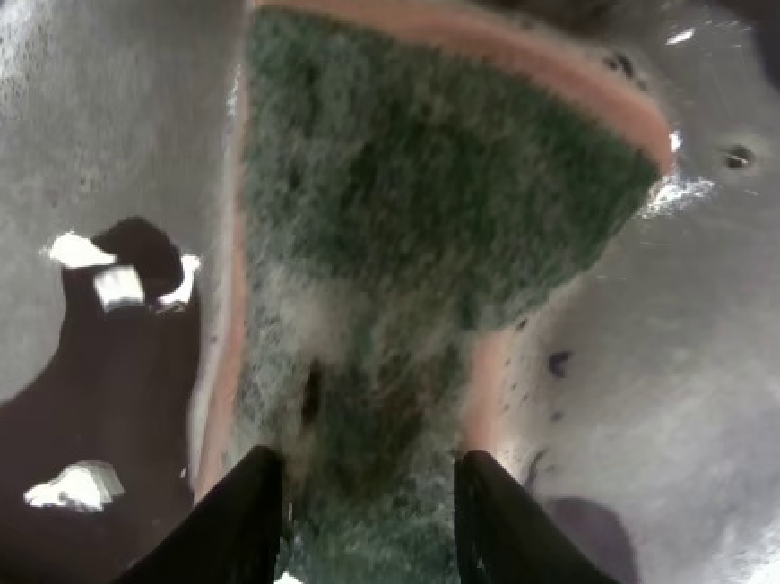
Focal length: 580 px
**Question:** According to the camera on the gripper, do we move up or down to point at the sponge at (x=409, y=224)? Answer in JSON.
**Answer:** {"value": "up"}

